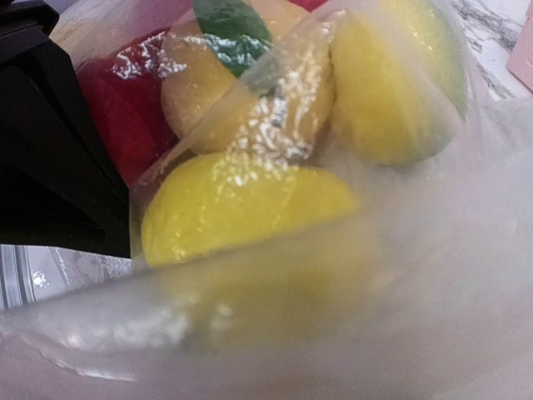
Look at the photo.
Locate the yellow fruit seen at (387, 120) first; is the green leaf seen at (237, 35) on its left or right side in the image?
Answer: left
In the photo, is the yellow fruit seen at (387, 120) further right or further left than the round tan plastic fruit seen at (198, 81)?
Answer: right
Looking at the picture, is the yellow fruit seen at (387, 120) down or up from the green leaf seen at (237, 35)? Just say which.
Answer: down
